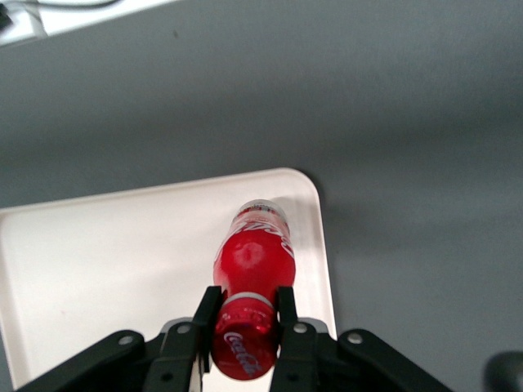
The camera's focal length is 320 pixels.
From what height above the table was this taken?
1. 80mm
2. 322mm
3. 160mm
2
